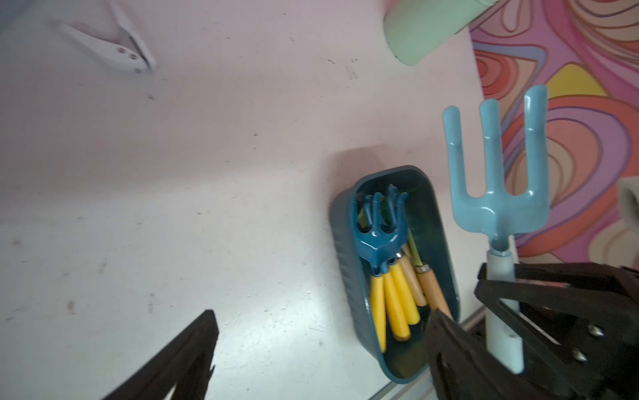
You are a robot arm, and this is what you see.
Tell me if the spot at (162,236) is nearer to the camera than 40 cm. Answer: yep
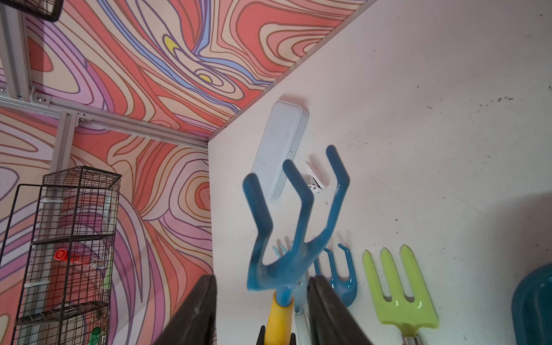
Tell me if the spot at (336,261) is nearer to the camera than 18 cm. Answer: nope
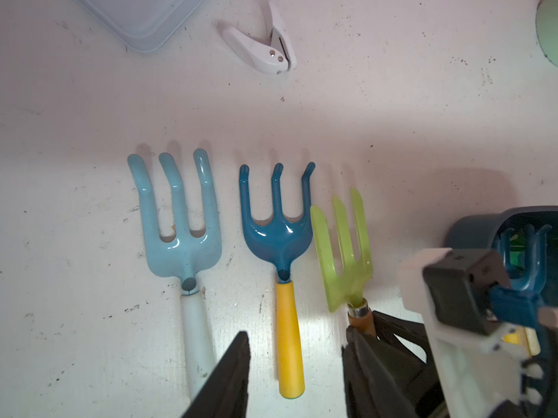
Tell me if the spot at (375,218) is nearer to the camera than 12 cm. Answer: nope
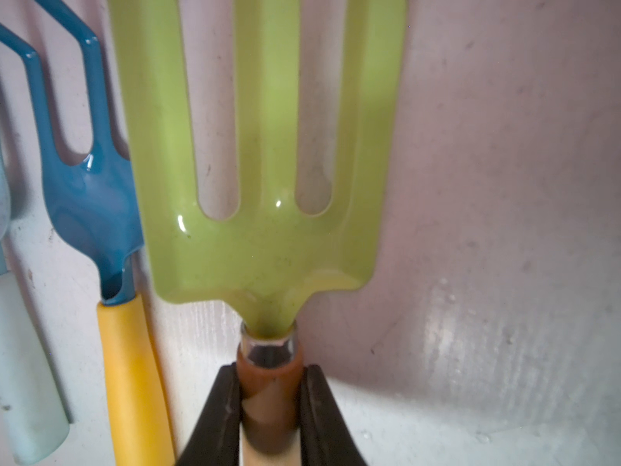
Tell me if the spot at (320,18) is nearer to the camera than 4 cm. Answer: nope
